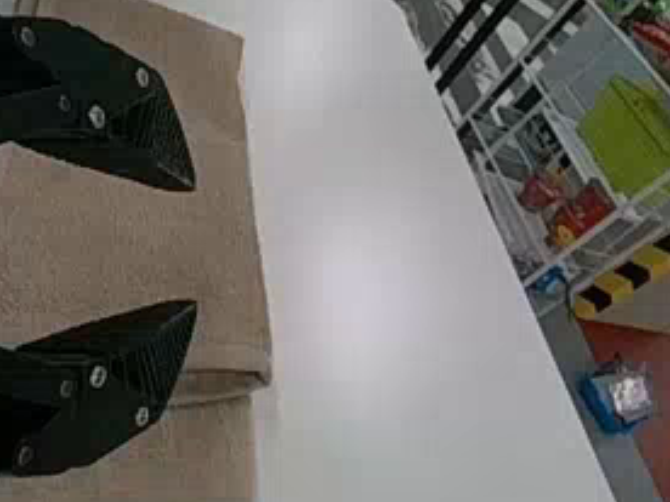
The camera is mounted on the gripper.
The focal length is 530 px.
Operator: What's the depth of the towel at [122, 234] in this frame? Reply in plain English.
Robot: As far as I can tell, the towel at [122, 234] is 35 centimeters from the camera.
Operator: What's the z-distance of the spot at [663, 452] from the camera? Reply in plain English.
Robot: From the viewpoint of this photo, the spot at [663, 452] is 204 centimeters away.
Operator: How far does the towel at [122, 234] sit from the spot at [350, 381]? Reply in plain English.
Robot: The Euclidean distance from the spot at [350, 381] to the towel at [122, 234] measures 18 centimeters.
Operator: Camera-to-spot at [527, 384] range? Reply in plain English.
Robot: The range from the camera to the spot at [527, 384] is 48 centimeters.
